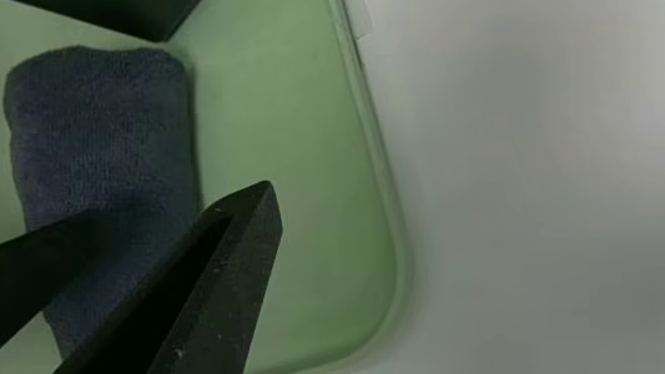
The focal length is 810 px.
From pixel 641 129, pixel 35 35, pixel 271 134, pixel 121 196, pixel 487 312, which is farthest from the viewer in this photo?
pixel 35 35

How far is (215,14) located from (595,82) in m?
0.150

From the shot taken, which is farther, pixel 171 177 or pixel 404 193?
pixel 171 177

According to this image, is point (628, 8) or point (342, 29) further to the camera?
point (342, 29)

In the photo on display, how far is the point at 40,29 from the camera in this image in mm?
371

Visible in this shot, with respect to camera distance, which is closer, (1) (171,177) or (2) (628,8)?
(2) (628,8)

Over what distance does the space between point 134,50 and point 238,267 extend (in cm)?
21.5

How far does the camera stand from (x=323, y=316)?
29.2 centimetres

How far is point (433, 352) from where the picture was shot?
269mm

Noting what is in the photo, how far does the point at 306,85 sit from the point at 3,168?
149 mm

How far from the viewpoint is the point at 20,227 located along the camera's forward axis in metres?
0.370

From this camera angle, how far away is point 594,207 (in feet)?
0.803

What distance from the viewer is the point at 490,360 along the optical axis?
0.848ft

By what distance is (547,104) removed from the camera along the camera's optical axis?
0.839ft

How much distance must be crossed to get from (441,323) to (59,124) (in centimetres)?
14.1

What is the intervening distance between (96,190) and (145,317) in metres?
0.198

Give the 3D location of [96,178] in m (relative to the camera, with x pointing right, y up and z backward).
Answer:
(-0.074, 0.002, -0.288)

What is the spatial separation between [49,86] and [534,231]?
0.550ft

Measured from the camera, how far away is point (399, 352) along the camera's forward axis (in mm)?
276

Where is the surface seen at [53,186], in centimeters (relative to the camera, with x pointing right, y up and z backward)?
(-8.8, -0.1, -29.0)

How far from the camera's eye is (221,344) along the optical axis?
4.02 inches

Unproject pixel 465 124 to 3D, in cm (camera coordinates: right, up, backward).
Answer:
(4.5, 2.1, -27.0)

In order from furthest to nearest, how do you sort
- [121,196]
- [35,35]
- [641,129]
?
[35,35]
[121,196]
[641,129]
